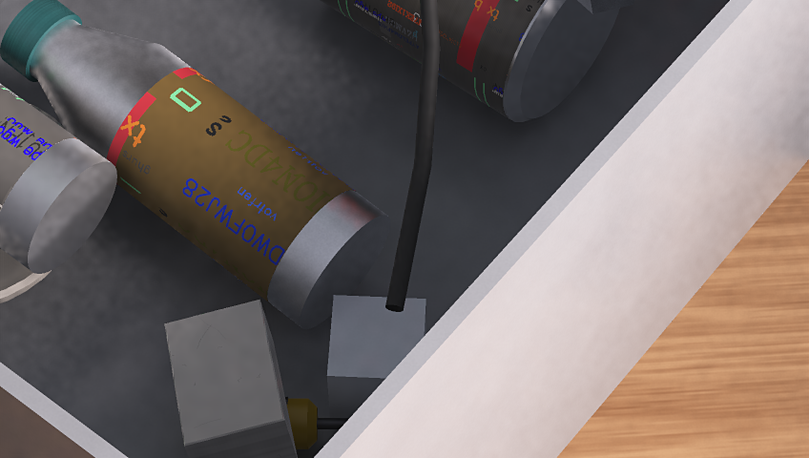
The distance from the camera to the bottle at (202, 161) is 788 millimetres.
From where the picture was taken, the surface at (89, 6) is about 899 millimetres away.
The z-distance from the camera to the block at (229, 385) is 751 millimetres.
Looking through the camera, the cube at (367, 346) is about 775 millimetres away.
